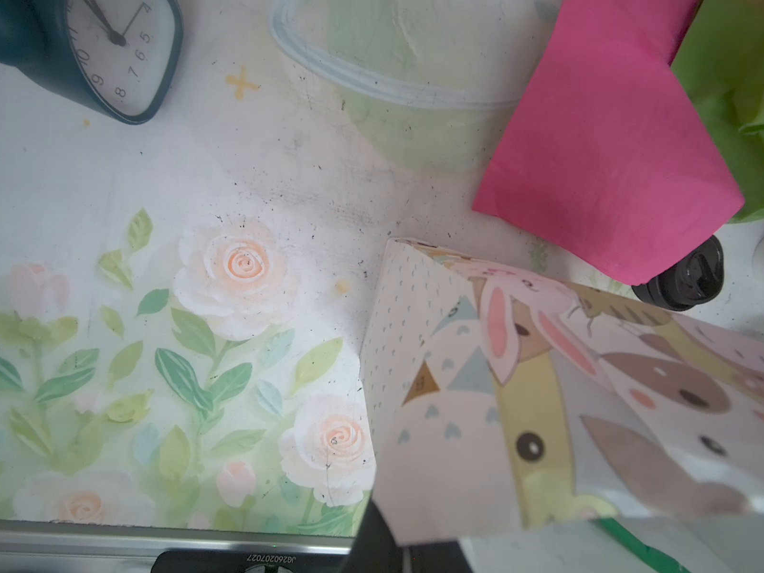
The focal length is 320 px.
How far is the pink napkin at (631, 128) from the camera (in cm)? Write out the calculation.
Real size: about 19.3 cm
Opposite edges: (530, 82), (730, 174)
Size in the image = sqrt((730 - 530)^2 + (174 - 82)^2) = 220 px
Distance from the camera = focal length * real size / size in the image = 320 * 19.3 / 220 = 28.1 cm
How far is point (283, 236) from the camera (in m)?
0.272
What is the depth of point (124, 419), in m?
0.263
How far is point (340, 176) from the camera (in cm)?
27.6
